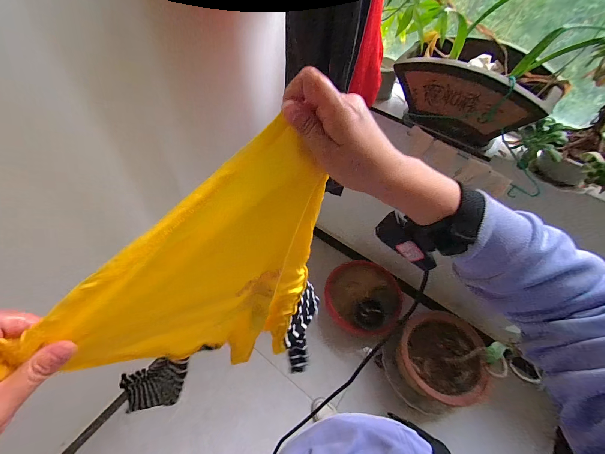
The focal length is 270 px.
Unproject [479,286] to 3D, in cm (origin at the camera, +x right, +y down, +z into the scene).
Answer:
(17.1, 5.8, 26.7)

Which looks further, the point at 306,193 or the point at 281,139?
the point at 306,193

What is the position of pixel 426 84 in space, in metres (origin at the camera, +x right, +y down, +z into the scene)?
(0.329, -0.379, 0.729)

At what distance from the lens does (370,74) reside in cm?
67.7

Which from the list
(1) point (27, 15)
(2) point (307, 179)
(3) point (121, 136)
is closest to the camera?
(2) point (307, 179)

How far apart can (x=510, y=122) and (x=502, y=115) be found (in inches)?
1.09

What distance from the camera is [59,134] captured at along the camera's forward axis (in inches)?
19.44

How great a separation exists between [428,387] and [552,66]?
1.021 m

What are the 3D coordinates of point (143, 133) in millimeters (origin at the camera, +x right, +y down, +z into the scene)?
(-353, -207, 607)

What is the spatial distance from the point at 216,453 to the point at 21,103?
129.7 cm

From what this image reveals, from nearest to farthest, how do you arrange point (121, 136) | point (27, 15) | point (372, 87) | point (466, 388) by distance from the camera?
point (27, 15) < point (121, 136) < point (372, 87) < point (466, 388)

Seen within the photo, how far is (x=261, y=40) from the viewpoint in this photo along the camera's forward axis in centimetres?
64.8

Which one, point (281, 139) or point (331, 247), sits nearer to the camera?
point (281, 139)

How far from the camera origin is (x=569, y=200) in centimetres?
71.1

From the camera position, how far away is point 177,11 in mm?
566

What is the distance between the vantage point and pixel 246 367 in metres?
1.224

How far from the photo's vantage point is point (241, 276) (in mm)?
347

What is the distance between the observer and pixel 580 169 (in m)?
0.609

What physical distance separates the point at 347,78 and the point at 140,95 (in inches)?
17.25

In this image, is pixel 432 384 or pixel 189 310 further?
pixel 432 384

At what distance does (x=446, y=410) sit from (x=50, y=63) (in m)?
1.519

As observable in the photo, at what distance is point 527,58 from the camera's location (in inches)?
25.37

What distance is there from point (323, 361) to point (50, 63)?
50.10 inches
